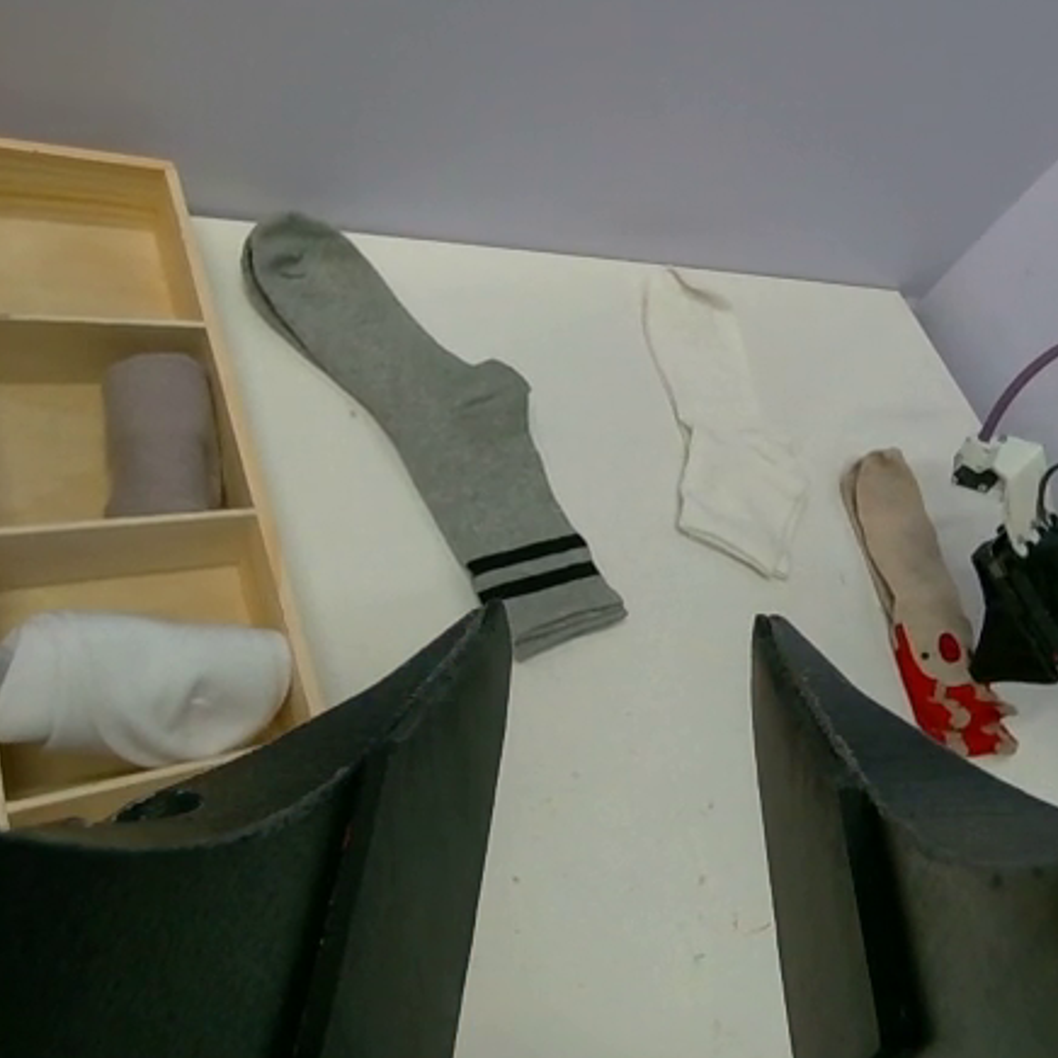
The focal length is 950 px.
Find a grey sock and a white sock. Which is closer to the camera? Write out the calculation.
Grey sock: at (457, 416), depth ≈ 56.5 cm
White sock: at (743, 481), depth ≈ 67.2 cm
Compare the depths: 56.5 < 67.2
Closer to the camera: grey sock
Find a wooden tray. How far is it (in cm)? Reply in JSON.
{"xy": [47, 263], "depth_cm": 48.8}
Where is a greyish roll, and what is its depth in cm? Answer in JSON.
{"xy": [161, 425], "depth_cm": 42.3}
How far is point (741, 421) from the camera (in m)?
0.709
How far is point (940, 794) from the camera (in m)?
0.079
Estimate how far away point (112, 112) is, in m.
0.483
